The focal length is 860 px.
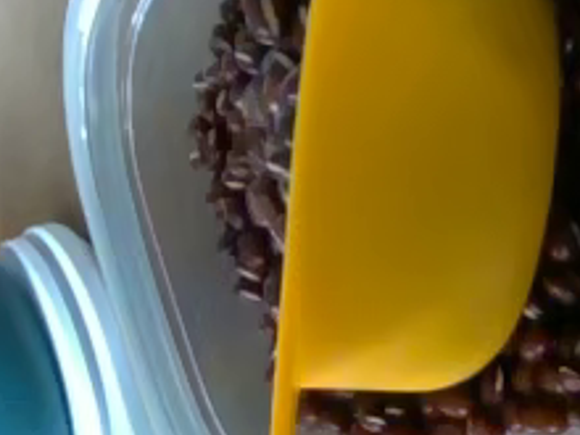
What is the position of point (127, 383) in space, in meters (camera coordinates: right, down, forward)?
(-0.072, 0.074, 0.379)

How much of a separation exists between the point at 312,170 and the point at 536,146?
0.03 metres

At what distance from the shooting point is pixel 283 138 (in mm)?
161

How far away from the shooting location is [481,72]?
0.336 ft

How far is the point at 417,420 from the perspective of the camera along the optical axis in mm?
151

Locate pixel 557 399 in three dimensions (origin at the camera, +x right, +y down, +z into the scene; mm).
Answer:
(41, 28, 130)

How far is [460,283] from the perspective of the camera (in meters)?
0.10

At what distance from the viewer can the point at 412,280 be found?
0.334ft

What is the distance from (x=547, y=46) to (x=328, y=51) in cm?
2.9

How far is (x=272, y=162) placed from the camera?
0.16 meters

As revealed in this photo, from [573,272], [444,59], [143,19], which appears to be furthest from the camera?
[143,19]

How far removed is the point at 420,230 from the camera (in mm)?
101

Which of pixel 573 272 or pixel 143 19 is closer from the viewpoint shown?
pixel 573 272

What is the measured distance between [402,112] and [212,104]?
8.7 centimetres

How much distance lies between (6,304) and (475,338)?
318mm

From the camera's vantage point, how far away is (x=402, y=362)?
0.11 meters

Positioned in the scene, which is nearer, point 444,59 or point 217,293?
point 444,59

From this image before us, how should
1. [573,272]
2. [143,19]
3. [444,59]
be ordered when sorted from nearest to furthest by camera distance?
[444,59], [573,272], [143,19]

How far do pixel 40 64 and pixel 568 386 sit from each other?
38.8 centimetres

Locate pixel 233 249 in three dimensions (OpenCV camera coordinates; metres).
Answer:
(-0.012, 0.007, 0.180)

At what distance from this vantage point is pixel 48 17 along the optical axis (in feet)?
1.41

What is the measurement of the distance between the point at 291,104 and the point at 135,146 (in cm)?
4.1
